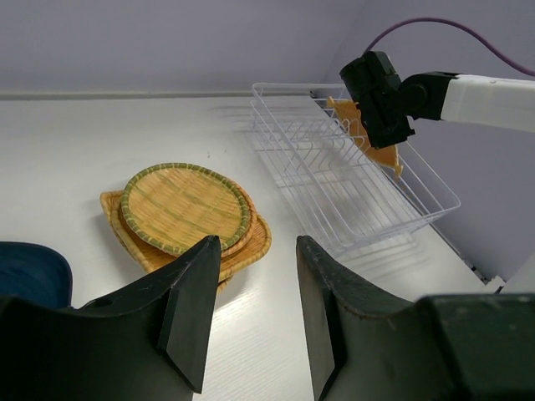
Q1. Is the blue plate at (x=33, y=274) less than 10 centimetres away from the gripper tips or not? Reply YES or NO.
A1. NO

